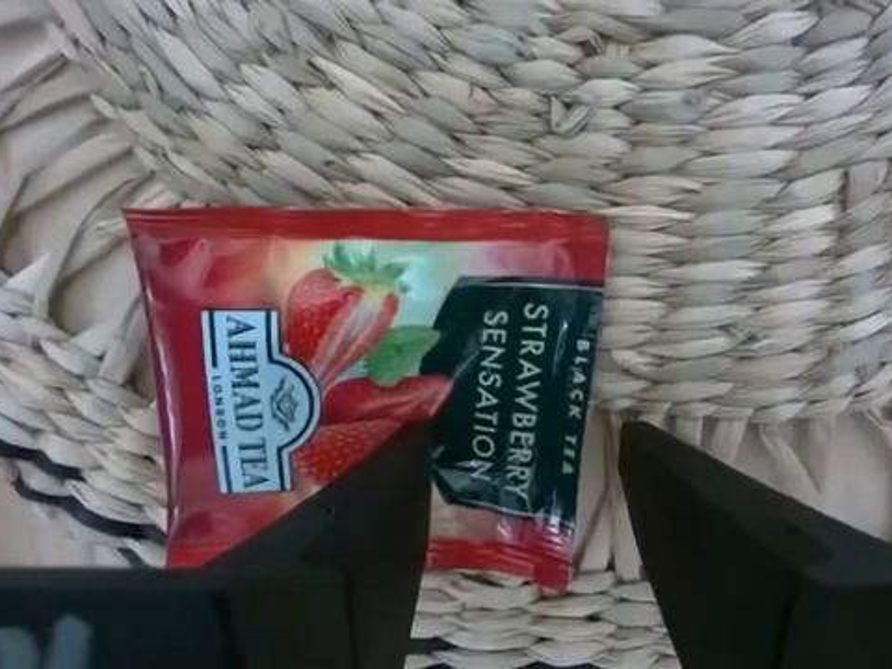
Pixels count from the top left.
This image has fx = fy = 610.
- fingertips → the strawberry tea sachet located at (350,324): 0.040 m.
